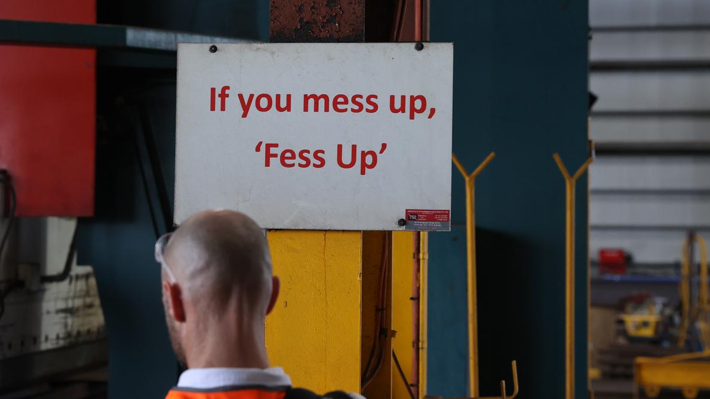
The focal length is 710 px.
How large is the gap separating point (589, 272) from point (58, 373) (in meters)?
3.47

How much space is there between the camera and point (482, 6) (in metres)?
4.69

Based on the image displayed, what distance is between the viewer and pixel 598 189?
14883 mm

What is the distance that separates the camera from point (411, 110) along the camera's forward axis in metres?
1.77

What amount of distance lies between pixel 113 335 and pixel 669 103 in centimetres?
1372

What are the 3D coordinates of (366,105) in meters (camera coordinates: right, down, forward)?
(0.03, -0.24, 1.79)

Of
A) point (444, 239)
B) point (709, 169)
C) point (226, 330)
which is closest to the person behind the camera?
point (226, 330)

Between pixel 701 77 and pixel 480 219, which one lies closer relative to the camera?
pixel 480 219

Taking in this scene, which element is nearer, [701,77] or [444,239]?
[444,239]

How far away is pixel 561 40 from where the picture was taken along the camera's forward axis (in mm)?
4630

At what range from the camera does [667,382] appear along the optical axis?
8.54 meters

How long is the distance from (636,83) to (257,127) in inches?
579

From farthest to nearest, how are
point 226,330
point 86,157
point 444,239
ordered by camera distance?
point 444,239
point 86,157
point 226,330

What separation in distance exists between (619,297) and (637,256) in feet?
10.2

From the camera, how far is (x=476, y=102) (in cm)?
467

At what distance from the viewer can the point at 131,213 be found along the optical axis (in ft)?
12.4

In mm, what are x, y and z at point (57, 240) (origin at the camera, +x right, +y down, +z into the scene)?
(-1833, 254, 4387)

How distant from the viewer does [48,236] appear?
427cm

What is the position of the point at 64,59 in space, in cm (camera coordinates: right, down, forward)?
(-143, -69, 351)

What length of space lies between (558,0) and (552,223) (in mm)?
1452

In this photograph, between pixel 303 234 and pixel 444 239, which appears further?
pixel 444 239

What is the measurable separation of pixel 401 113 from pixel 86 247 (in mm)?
2616

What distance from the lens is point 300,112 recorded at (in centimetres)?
180
